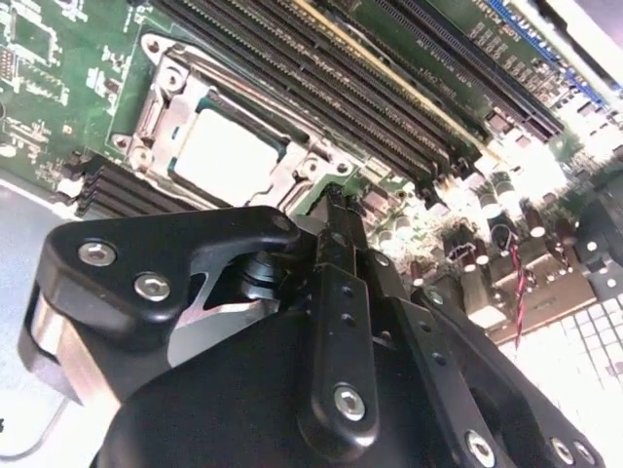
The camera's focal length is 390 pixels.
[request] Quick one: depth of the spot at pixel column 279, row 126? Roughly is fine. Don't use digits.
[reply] Seventeen centimetres
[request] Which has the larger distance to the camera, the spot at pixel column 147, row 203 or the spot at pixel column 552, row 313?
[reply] The spot at pixel column 147, row 203
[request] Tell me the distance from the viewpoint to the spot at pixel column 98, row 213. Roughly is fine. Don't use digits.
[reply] Twenty-two centimetres
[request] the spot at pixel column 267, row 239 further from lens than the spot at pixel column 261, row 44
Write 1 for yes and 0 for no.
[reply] 0
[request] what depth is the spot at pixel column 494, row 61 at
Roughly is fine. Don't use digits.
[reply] Fourteen centimetres
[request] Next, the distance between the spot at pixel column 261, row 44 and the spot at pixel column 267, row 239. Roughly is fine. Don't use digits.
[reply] Nine centimetres
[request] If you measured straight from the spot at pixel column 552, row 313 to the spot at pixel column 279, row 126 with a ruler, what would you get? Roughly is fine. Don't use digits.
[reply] Fifteen centimetres
